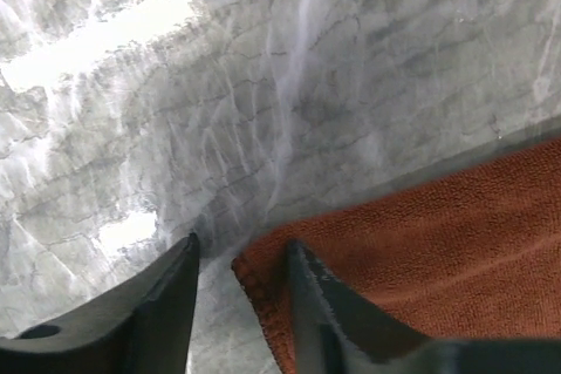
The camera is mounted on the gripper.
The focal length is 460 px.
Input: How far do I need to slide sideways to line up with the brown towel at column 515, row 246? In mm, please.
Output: 90mm to the right.
